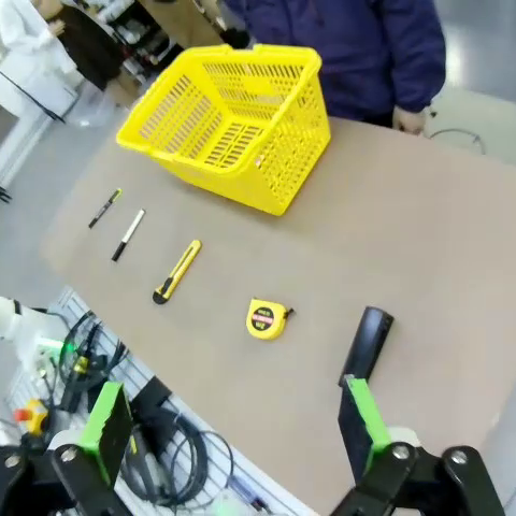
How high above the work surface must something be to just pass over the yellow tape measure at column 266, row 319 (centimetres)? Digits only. 2.4
